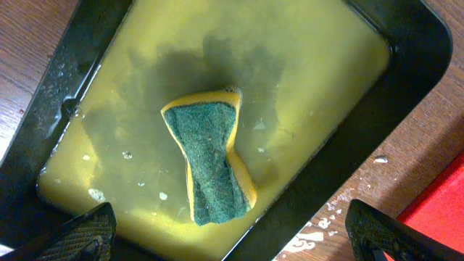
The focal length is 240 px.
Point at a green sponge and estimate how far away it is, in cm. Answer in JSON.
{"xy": [200, 115], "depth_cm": 14.7}
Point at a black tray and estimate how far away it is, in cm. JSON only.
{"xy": [415, 31], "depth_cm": 14.4}
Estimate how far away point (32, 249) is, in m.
0.060
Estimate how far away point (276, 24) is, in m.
0.162
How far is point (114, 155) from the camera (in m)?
0.183
